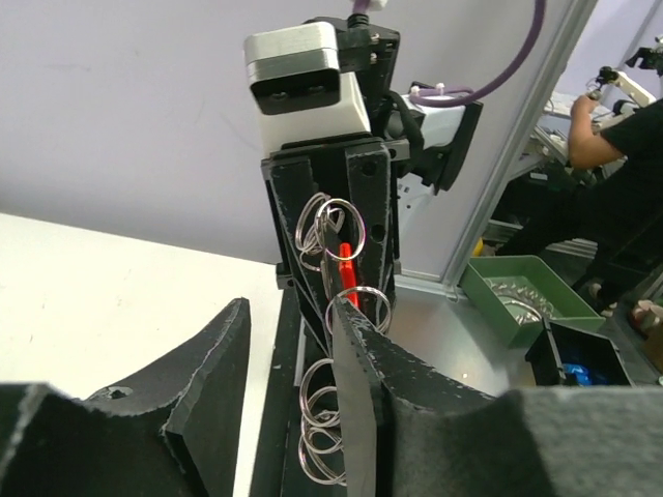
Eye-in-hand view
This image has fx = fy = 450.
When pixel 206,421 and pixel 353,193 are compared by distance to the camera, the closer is pixel 206,421.
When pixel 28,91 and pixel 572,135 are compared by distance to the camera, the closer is pixel 28,91.
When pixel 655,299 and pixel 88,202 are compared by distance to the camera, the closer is pixel 88,202.
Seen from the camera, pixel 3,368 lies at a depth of 0.55m.
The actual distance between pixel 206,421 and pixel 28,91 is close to 0.87m.
